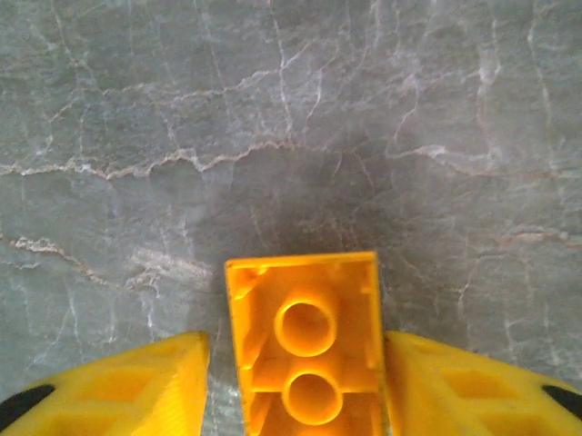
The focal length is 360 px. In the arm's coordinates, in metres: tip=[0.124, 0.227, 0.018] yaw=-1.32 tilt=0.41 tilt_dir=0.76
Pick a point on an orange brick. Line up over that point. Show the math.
Orange brick: pixel (304, 350)
Spot straight below the gripper: (296, 348)
Gap right in the image: about 0.004 m
Gap up in the image: about 0.005 m
Image right, in the arm's axes = (cos(yaw), sin(yaw)) = (cos(-1.32), sin(-1.32)) = (0.248, -0.969)
Image up, in the arm's axes = (-sin(yaw), cos(yaw)) = (0.969, 0.248)
Move = gap right * image right + gap up * image up = 0.004 * (0.248, -0.969) + 0.005 * (0.969, 0.248) = (0.006, -0.003) m
New position = tip + move = (0.124, 0.227) + (0.006, -0.003) = (0.130, 0.224) m
Distance to move = sqrt(0.006^2 + (-0.003)^2) = 0.007 m
Already lined up (within 0.02 m)? 0.007 < 0.02, so yes
